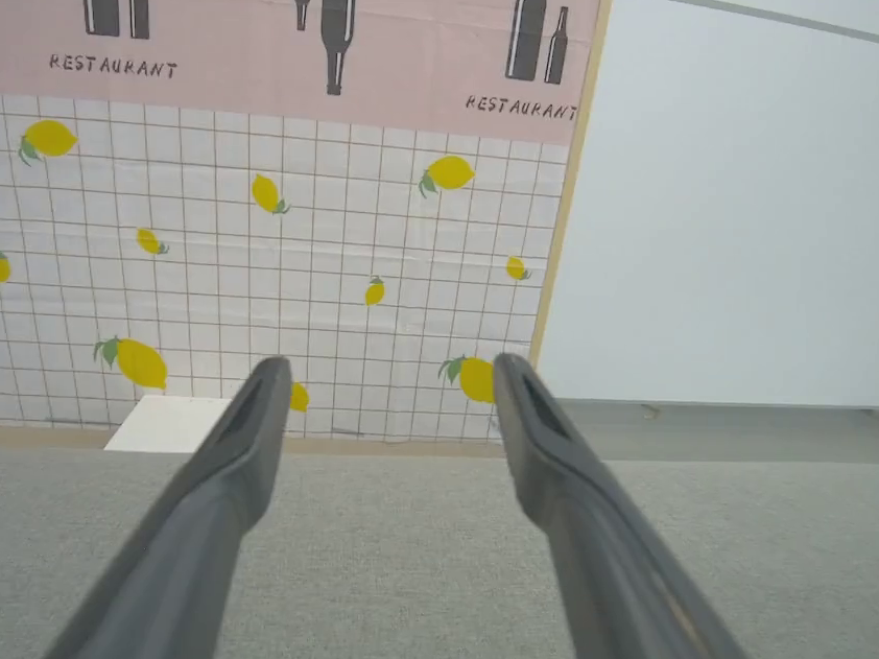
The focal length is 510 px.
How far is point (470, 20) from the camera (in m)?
0.733
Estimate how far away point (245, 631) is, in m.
0.257
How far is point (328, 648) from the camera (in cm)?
25.1
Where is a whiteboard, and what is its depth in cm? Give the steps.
Position in the image: (807, 157)
Opposite edges: (758, 403), (833, 35)
Size in pixels = √((833 - 758)² + (403 - 35)²) = 376 px
Actual size ≈ 79.1 cm
Depth = focal length × actual size / size in pixels = 510 × 79.1 / 376 = 107.3 cm
